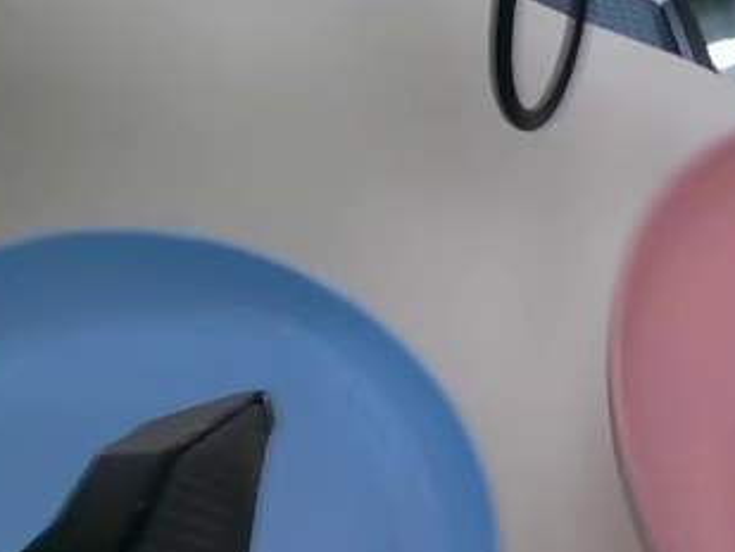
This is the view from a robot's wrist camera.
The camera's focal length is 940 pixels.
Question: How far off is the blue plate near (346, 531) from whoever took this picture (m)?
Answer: 0.290 metres

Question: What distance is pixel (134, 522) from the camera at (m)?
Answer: 0.072 metres

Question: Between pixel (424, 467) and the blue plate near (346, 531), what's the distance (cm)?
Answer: 3.4 centimetres

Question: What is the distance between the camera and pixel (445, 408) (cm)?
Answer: 31.4 centimetres

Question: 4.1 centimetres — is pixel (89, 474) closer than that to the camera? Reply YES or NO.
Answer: NO

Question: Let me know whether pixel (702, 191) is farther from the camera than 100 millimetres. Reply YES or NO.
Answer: YES

